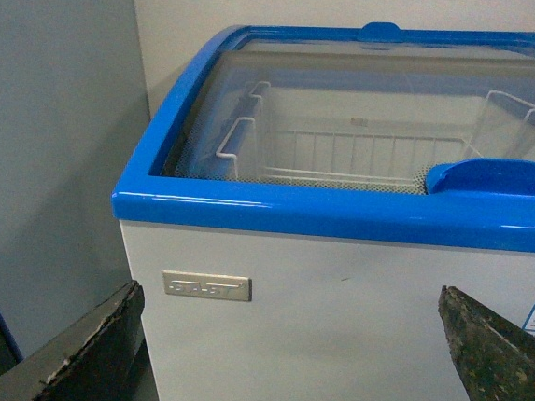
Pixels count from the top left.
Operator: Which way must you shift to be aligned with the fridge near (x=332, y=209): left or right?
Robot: right
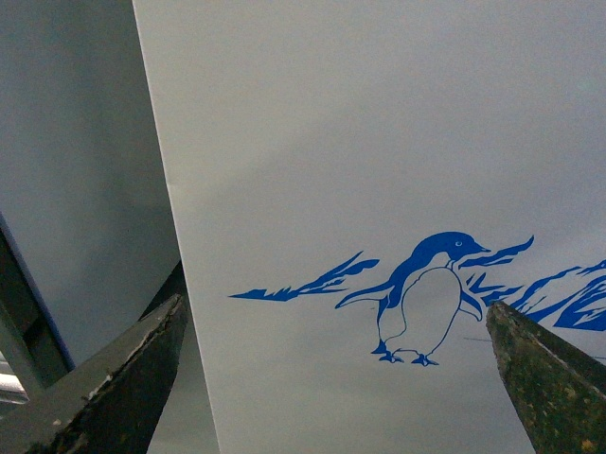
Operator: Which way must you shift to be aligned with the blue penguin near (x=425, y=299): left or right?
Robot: right
